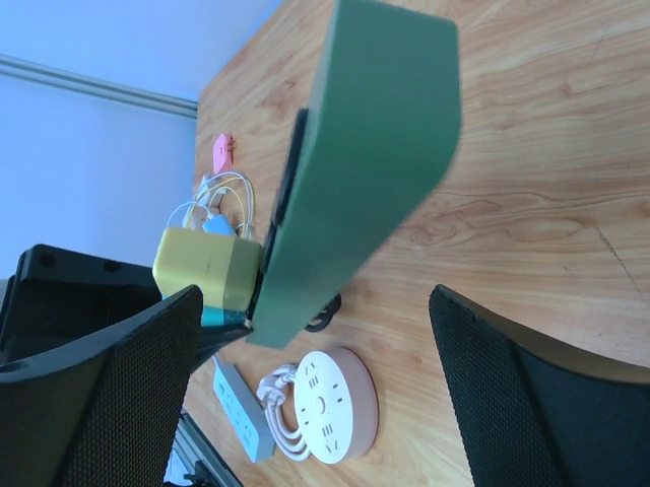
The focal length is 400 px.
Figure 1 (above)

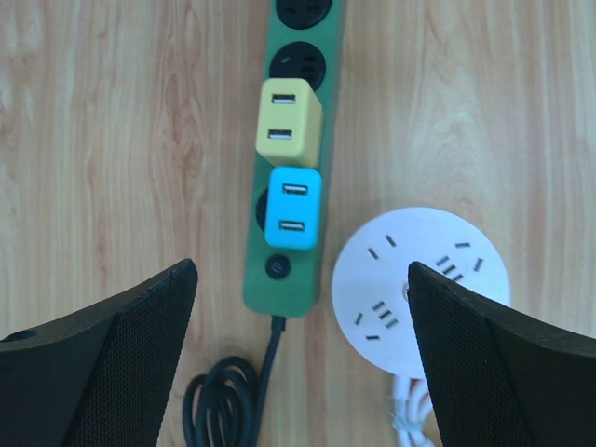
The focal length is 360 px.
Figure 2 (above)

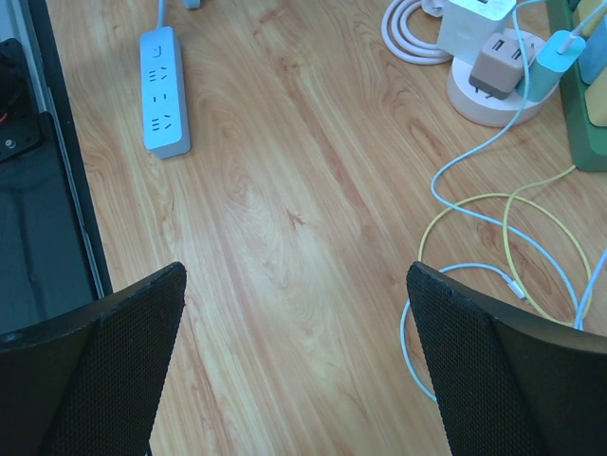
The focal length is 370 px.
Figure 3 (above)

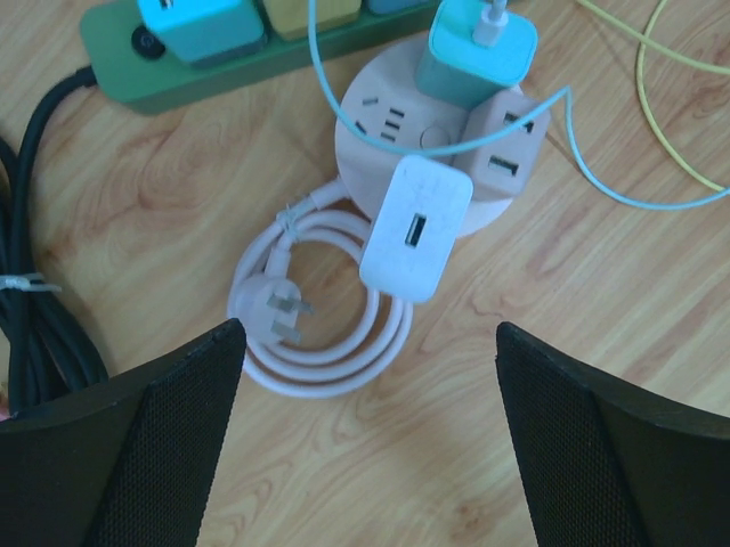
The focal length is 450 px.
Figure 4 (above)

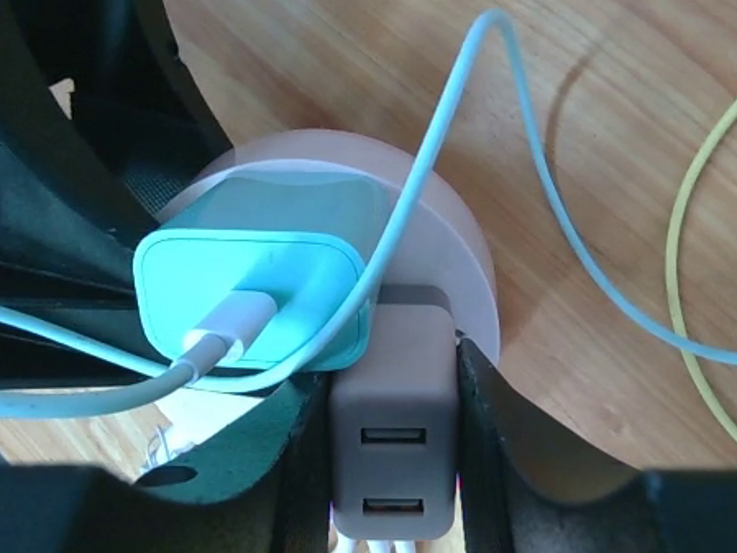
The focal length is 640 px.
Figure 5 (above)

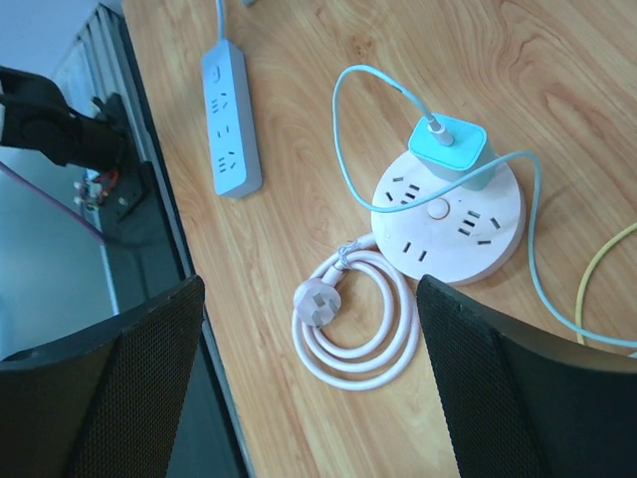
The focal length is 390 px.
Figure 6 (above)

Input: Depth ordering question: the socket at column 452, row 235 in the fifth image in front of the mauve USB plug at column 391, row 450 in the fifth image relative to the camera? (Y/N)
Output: N
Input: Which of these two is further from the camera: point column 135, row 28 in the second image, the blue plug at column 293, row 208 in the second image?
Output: point column 135, row 28 in the second image
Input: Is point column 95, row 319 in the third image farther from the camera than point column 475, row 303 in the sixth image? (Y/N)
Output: N
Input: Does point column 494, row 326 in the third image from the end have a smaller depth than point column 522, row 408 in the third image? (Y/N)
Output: N
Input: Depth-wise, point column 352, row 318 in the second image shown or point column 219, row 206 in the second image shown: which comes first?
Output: point column 352, row 318 in the second image shown
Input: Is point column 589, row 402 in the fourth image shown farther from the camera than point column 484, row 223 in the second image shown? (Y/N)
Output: N
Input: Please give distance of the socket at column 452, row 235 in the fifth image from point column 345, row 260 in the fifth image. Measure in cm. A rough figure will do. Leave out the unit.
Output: 5
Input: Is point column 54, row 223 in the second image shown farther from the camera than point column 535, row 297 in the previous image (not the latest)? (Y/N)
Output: Y
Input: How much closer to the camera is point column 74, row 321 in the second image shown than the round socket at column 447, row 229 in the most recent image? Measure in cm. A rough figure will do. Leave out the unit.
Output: 17
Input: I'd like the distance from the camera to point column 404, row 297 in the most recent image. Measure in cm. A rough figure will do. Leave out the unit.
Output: 28
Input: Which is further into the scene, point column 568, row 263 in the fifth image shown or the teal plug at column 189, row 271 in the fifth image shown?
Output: point column 568, row 263 in the fifth image shown
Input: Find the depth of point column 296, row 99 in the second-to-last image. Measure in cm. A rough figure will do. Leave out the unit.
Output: 22
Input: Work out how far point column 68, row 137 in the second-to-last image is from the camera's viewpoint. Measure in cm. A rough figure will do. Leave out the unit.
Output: 13
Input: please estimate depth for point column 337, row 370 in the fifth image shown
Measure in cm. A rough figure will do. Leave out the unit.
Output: 12
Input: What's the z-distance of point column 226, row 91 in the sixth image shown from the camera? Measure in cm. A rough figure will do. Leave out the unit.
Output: 40
